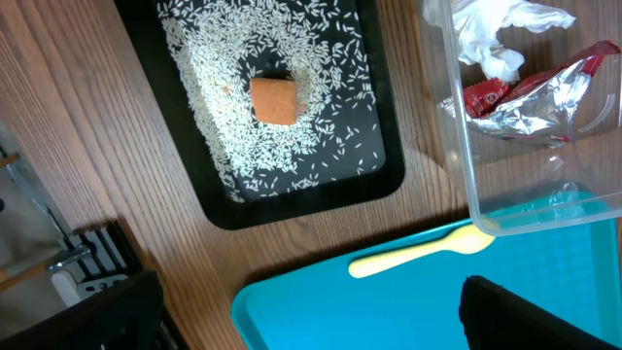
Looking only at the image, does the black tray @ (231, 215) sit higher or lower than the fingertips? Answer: Higher.
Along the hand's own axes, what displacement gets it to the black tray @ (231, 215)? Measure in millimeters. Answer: Left: 80 millimeters; down: 102 millimeters; forward: 195 millimeters.
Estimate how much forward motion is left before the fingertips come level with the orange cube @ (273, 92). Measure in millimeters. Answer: 197 millimeters.
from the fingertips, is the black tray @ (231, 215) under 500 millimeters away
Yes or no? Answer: Yes.
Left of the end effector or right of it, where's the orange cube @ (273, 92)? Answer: Left.
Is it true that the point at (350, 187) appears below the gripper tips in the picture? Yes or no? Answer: No.
